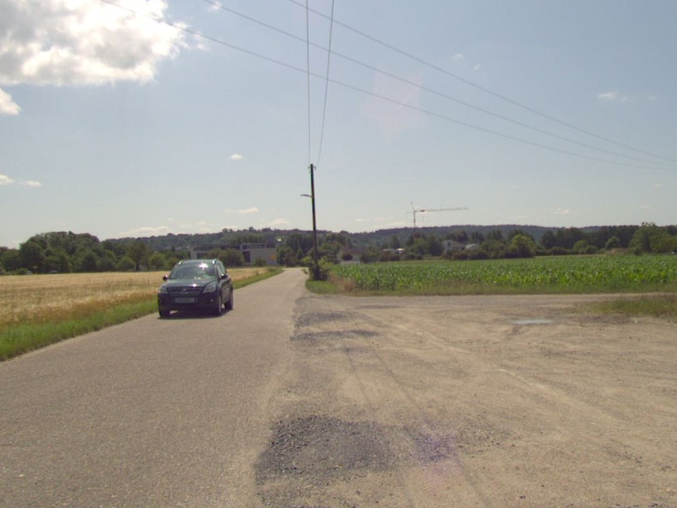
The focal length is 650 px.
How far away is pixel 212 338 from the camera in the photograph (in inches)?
527

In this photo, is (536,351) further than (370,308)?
No

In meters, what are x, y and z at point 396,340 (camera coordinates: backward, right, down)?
(-12.70, 1.15, 1.64)

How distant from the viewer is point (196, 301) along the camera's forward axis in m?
19.3

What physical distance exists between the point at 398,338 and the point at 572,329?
3769 millimetres

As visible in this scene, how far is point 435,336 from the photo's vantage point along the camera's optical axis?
43.7 ft

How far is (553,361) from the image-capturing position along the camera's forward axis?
9.60 m

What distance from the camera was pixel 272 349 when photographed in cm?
1152

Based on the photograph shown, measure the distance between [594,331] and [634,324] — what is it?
1.17 metres

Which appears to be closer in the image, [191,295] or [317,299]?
[191,295]

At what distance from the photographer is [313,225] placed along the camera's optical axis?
153 feet

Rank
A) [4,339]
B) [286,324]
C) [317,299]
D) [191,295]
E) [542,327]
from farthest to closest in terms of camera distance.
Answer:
1. [317,299]
2. [191,295]
3. [286,324]
4. [542,327]
5. [4,339]

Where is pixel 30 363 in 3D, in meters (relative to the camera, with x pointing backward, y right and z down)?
(-10.44, -4.92, 1.69)

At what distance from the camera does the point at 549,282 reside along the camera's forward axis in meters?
26.7

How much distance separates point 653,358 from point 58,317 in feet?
46.0

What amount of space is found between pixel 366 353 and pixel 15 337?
653cm

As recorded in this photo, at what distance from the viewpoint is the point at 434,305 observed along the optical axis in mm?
21517

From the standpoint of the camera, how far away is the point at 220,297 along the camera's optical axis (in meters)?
19.6

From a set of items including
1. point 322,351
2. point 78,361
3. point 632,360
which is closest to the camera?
point 632,360

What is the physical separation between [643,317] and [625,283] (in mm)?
10159

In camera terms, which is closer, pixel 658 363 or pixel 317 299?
pixel 658 363

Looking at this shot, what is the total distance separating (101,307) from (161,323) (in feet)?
13.4

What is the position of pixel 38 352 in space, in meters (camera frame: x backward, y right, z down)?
(-11.73, -5.39, 1.72)
